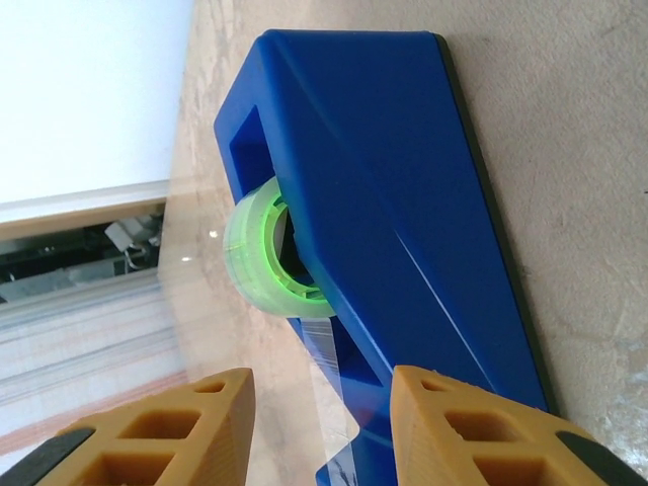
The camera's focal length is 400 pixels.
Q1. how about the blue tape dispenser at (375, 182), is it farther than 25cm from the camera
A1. No.

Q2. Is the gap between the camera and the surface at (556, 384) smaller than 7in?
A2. Yes.

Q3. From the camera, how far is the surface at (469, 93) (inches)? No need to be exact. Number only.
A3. 5

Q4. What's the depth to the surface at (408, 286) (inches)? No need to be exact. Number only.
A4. 4

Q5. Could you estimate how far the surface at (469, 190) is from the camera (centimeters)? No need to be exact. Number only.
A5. 12

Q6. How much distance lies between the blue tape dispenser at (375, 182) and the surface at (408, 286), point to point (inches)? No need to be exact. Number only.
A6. 1

